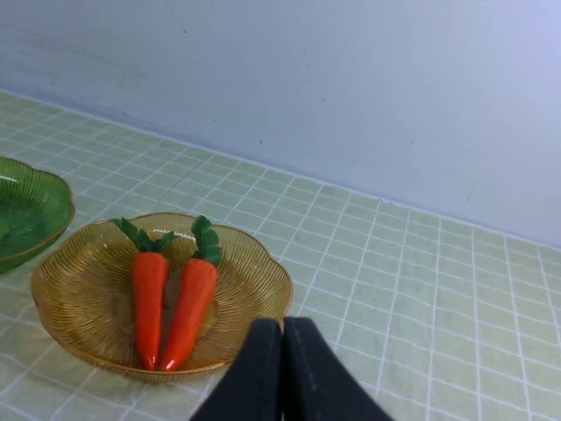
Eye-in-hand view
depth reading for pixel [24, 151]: 79.7 cm.
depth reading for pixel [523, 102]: 74.4 cm.
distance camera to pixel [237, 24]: 81.2 cm.
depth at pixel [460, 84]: 75.8 cm.
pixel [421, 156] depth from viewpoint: 82.9 cm.
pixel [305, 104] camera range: 84.1 cm.
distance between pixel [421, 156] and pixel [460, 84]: 12.3 cm.
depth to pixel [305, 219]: 77.1 cm.
